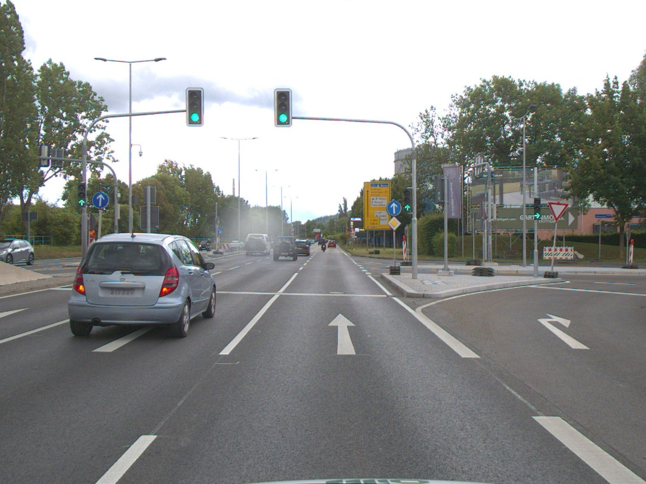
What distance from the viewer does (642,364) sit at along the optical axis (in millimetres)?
8421

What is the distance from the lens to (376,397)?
634 centimetres

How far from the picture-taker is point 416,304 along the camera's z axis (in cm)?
1606

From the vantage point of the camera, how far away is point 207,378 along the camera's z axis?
7.42 m

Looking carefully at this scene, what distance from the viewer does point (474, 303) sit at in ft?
54.8

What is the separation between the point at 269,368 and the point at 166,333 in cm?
221

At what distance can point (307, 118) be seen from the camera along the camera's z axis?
24356 mm

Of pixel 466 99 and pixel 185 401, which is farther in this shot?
pixel 466 99

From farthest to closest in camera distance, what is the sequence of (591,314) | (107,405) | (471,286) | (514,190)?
(514,190), (471,286), (591,314), (107,405)

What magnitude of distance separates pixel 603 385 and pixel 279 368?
370cm

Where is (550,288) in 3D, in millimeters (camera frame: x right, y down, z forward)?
(7820, 1540, 22227)

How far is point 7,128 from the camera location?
185 ft

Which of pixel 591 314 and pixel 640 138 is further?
pixel 640 138

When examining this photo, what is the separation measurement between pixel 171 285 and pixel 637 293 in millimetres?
17026

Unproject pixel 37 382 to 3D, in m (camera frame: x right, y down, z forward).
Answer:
(-3.06, 1.43, 7.09)

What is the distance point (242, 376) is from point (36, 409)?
7.21ft

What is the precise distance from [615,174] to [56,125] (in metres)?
59.1

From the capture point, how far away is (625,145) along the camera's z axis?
45.2 m

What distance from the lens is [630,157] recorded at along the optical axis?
4490cm

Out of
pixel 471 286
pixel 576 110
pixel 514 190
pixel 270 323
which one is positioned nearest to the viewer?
pixel 270 323

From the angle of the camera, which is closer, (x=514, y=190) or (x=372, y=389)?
(x=372, y=389)

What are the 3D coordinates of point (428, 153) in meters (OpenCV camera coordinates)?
(10.99, -8.83, 67.74)

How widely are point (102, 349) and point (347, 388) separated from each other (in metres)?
4.05
